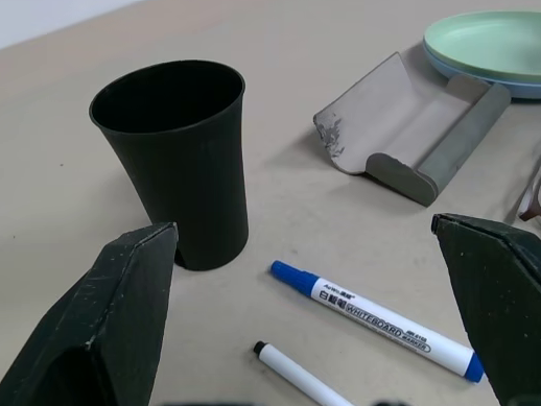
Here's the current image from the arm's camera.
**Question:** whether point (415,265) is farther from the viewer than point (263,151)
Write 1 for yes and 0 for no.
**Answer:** 0

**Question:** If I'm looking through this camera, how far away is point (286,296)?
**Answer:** 10 inches

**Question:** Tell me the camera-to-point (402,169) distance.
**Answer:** 11 inches

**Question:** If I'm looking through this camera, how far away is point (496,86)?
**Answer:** 14 inches

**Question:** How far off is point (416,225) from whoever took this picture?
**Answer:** 11 inches

